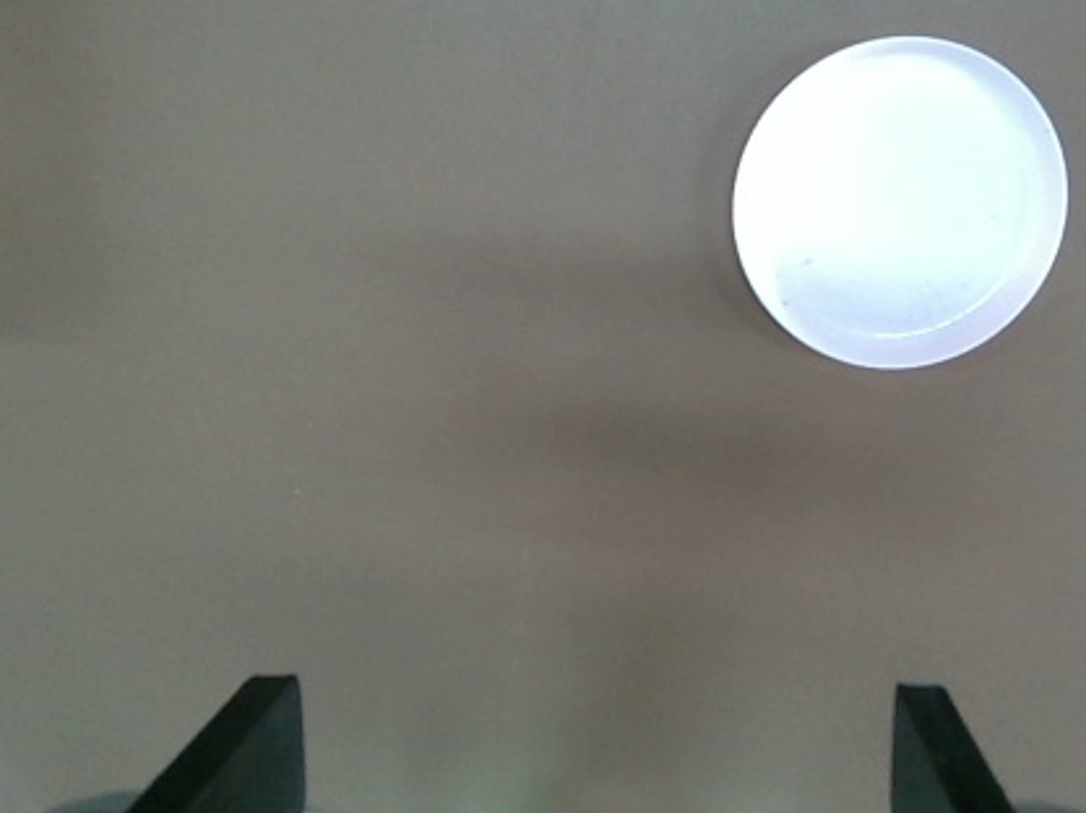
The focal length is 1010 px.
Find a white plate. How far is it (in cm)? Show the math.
Pixel: (902, 178)
Edge pixels: (780, 322), (1020, 82)
Apparent size = √((1020 − 780)² + (322 − 82)²) = 339 px
Physical size ≈ 18.6 cm
Distance = focal length × physical size / apparent size = 1010 × 18.6 / 339 = 55.4 cm
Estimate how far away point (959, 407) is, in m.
0.61
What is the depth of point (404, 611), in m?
0.66
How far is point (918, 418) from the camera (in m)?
0.61
